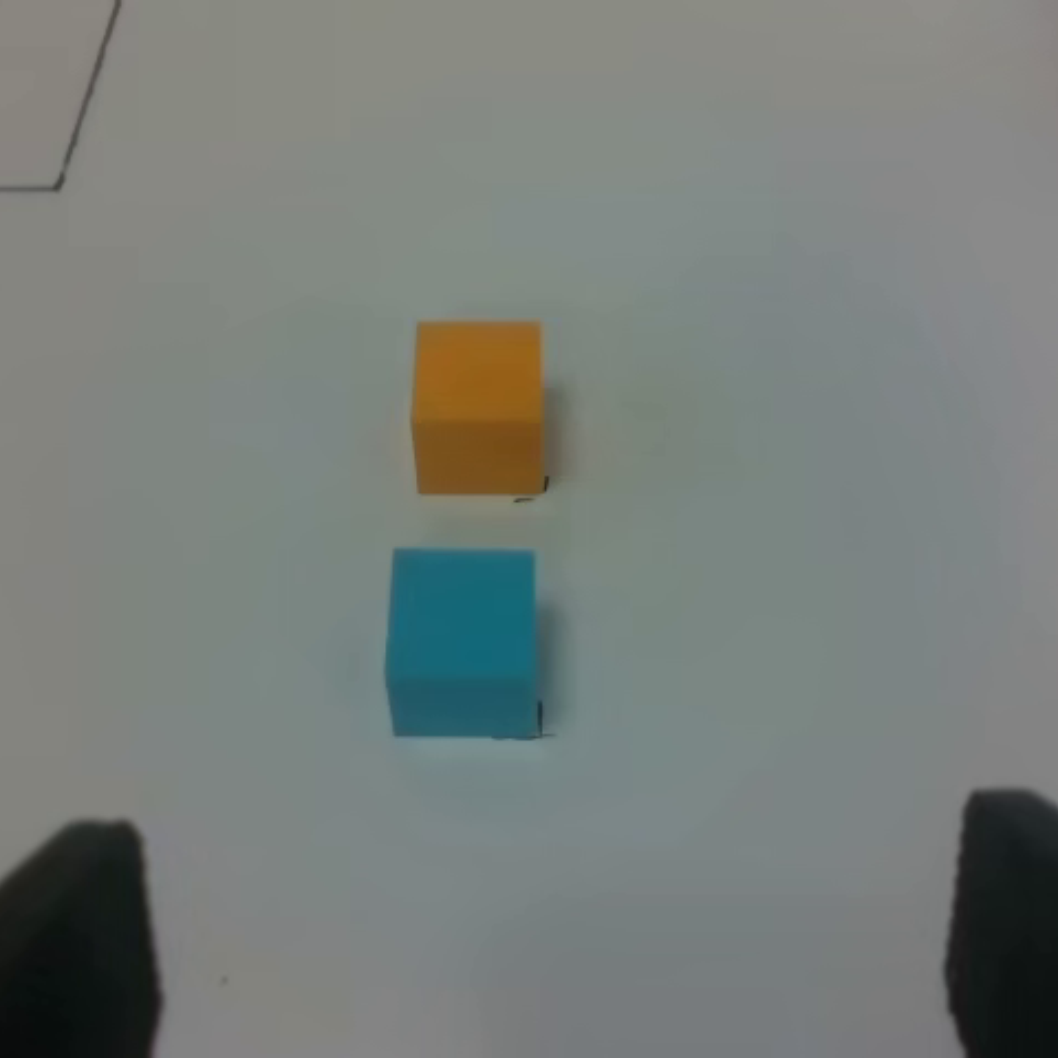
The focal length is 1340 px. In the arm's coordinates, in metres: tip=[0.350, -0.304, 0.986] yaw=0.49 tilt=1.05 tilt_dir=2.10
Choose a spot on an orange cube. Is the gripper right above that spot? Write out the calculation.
Orange cube: pixel (474, 406)
Going straight down, the gripper lands: below the image
Error right in the image ≈ -0.011 m
Error up in the image ≈ 0.232 m
Image right, in the arm's axes = (cos(yaw), sin(yaw)) = (cos(0.49), sin(0.49)) = (0.882, 0.471)
Image up, in the arm's axes = (-sin(yaw), cos(yaw)) = (-0.471, 0.882)
Move = error right × image right + error up × image up = -0.011 × (0.882, 0.471) + 0.232 × (-0.471, 0.882) = (-0.119, 0.199) m
Target = tip + move = (0.350, -0.304) + (-0.119, 0.199) = (0.231, -0.105) m
Distance to move = √((-0.119)² + 0.199²) = 0.232 m
Lined up (within 0.02 m)? 0.232 ≥ 0.02, so no
